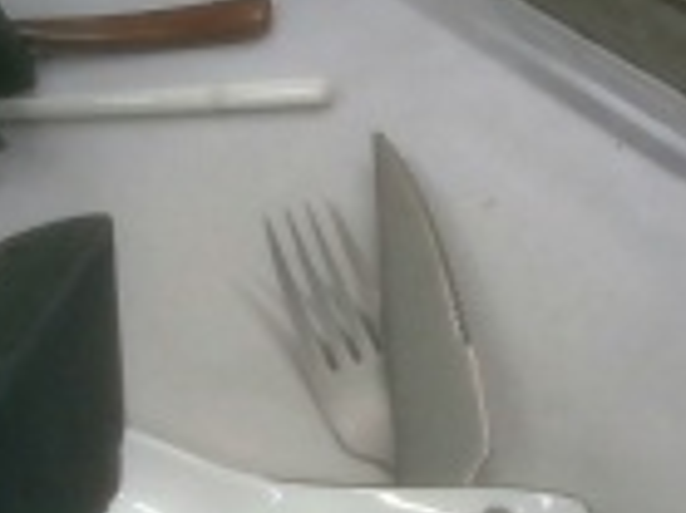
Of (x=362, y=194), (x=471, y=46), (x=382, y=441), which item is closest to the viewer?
(x=382, y=441)

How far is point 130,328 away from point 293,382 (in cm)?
4.6

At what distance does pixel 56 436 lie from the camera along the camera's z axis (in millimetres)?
83

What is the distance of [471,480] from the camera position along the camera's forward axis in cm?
22.2

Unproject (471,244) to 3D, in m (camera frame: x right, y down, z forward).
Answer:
(0.033, -0.003, 0.273)

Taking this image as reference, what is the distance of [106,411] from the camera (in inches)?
3.79

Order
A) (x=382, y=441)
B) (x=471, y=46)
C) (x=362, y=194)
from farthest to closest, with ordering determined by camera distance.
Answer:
(x=471, y=46) > (x=362, y=194) > (x=382, y=441)

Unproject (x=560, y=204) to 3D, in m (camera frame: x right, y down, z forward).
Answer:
(0.056, -0.014, 0.278)

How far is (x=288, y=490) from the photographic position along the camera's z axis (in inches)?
8.75

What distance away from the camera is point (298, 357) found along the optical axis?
0.853ft

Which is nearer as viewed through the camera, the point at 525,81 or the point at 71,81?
the point at 525,81

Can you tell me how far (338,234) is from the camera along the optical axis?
28.1 centimetres

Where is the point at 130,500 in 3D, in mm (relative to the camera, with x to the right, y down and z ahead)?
(-45, 52, 233)

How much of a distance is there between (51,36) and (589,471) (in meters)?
0.210

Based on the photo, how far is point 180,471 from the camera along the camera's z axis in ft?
0.763

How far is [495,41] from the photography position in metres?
0.316

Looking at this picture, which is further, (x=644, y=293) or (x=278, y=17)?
(x=278, y=17)

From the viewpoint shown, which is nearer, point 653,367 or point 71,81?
point 653,367

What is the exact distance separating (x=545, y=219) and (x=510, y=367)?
4.5 cm

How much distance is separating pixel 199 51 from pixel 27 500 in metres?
0.266

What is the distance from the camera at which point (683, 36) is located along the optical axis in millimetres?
277

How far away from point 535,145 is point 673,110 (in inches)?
1.54
